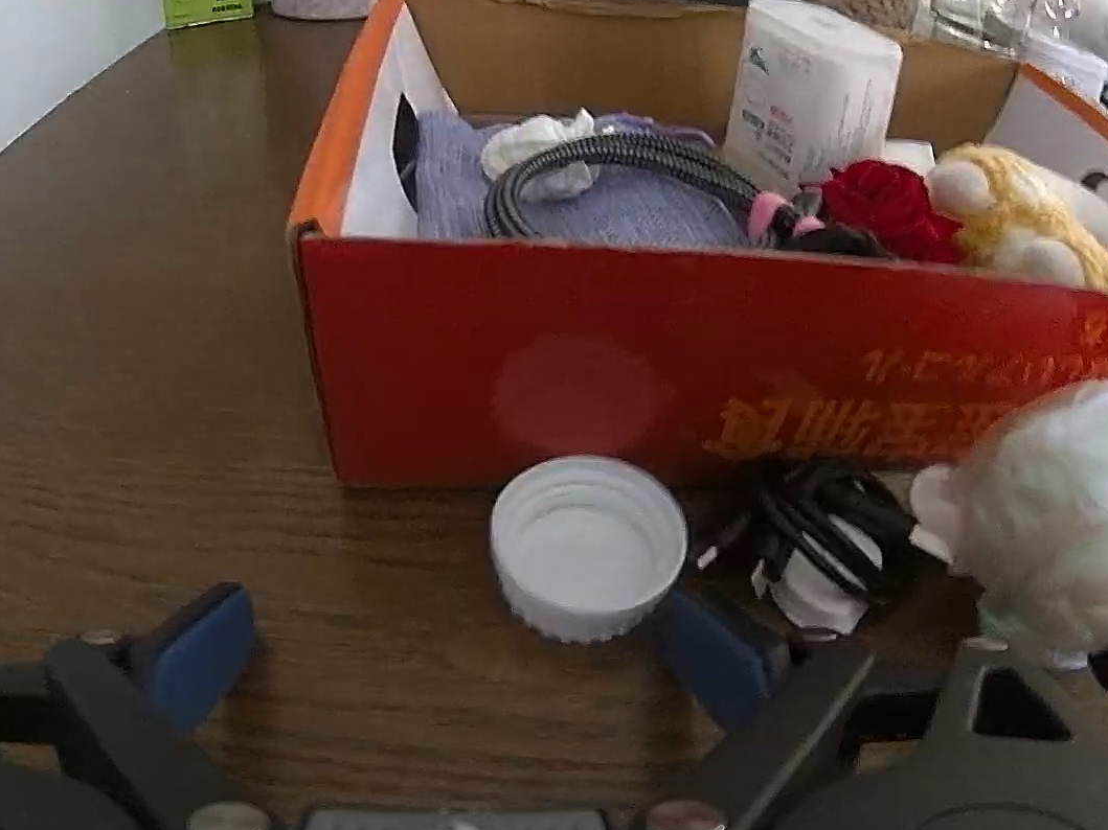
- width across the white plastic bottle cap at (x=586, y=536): 4.0 centimeters
